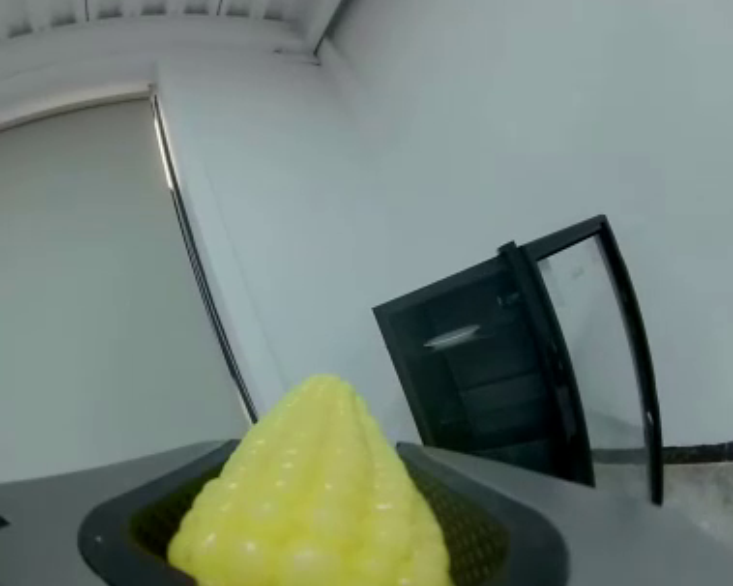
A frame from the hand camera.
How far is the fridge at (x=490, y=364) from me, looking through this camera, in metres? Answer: Approx. 0.941 m.
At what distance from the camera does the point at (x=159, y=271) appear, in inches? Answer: Approx. 40.6 in.
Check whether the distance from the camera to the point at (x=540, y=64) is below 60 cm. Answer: No.
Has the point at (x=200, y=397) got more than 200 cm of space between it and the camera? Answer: No.
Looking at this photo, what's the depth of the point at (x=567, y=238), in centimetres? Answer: Approx. 61.5 cm.
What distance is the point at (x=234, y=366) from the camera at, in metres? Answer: Approx. 1.068 m.
